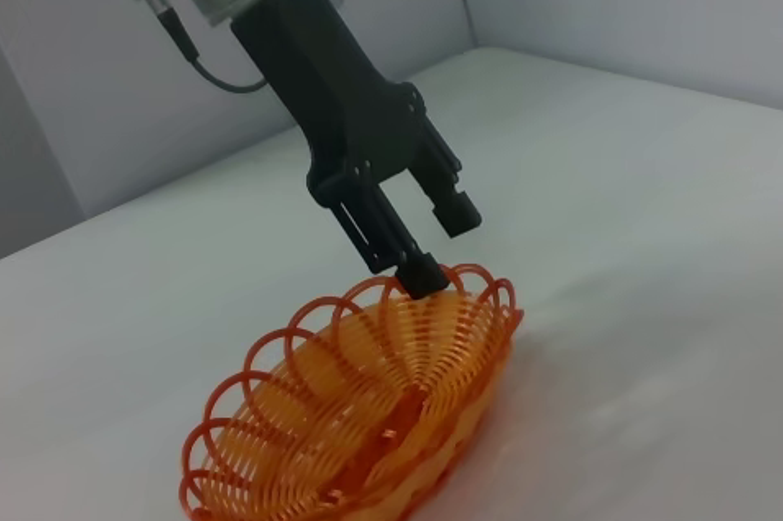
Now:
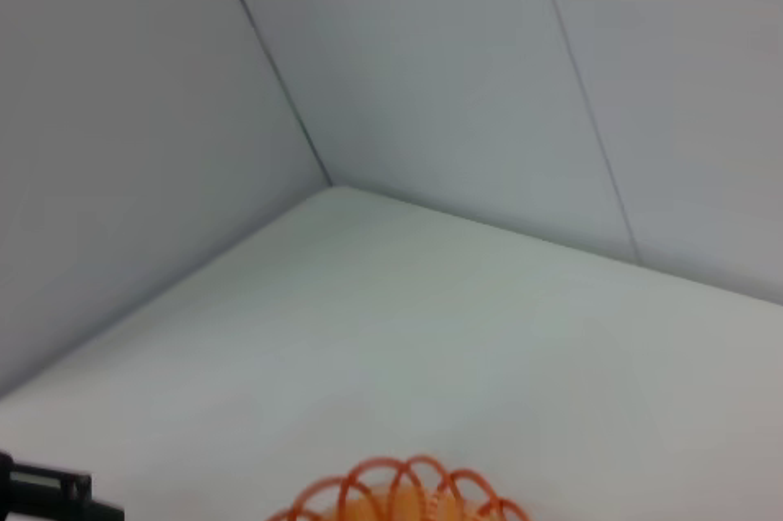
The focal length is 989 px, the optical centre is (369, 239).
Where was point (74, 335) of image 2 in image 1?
[212, 151]
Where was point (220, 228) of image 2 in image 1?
hidden
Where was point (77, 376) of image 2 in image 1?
[214, 183]
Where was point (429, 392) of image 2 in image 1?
[576, 207]
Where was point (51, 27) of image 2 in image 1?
out of view
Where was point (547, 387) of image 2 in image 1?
[704, 206]
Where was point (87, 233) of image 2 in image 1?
[239, 52]
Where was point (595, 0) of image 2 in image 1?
out of view
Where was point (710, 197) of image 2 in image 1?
out of view
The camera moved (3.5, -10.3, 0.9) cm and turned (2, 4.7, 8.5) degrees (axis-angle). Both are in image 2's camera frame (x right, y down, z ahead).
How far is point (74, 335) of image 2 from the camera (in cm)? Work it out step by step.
Match in image 1: (212, 151)
Lens distortion: small
Without the rotation = (212, 151) rotated by (-2, -4.7, -8.5) degrees = (119, 215)
Parallax in y = 215 − 335 = -120 px
Pixels from centre = 215 − 239 = -24 px
Depth = (focal length × move down − pixels from centre × move ahead) / parallax = (989 × (-10.3) − (-24) × 0.9) / (-120) = (-10186.7 − (-21.6)) / (-120) = -10165.1 / (-120) = 84.7 cm
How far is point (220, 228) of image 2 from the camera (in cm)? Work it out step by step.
Match in image 1: hidden, so can't triangulate
Depth by eye ≈ 90.3 cm
